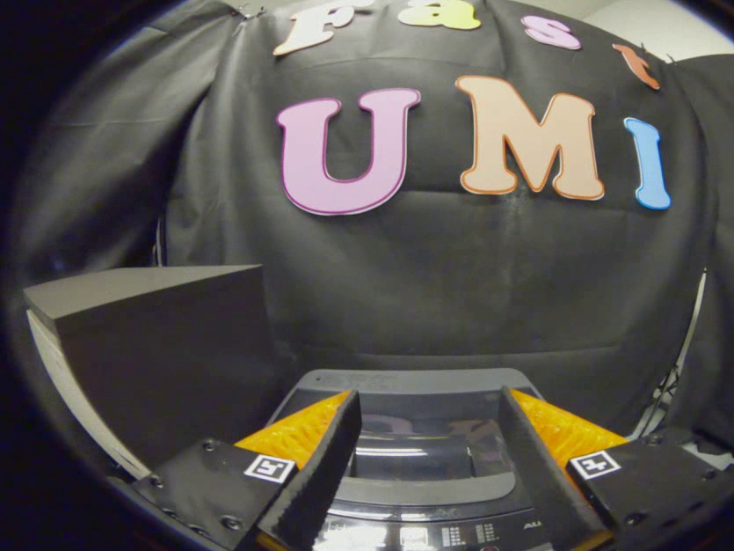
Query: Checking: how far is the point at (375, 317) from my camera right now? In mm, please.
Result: 562 mm, roughly.
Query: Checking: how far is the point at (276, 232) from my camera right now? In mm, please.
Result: 566 mm, roughly.
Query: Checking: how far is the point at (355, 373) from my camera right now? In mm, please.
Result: 439 mm, roughly.
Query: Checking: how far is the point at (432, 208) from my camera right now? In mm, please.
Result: 509 mm, roughly.
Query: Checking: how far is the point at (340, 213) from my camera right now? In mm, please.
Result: 537 mm, roughly.
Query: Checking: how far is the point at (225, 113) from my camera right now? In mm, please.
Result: 500 mm, roughly.
